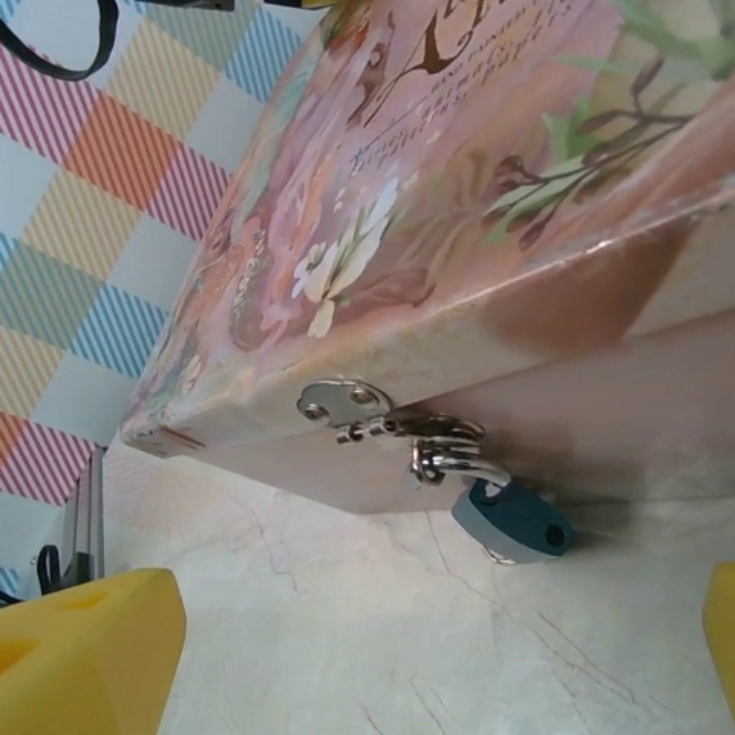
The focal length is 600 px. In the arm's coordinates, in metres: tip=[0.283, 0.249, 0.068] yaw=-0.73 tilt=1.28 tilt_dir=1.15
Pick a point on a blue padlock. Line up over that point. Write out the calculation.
Blue padlock: pixel (519, 527)
Going straight down, the gripper lands at: (642, 662)
Offset right in the picture ≈ -0.013 m
Offset up in the picture ≈ 0.028 m
Picture right, in the arm's axes = (cos(yaw), sin(yaw)) = (cos(-0.73), sin(-0.73)) = (0.745, -0.667)
Picture up, in the arm's axes = (-sin(yaw), cos(yaw)) = (0.667, 0.745)
Move = offset right * picture right + offset up * picture up = -0.013 * (0.745, -0.667) + 0.028 * (0.667, 0.745) = (0.009, 0.030) m
Target = tip + move = (0.283, 0.249) + (0.009, 0.030) = (0.292, 0.279) m
Distance to move = sqrt(0.009^2 + 0.030^2) = 0.031 m
Already lined up (within 0.02 m)? 0.031 >= 0.02, so no
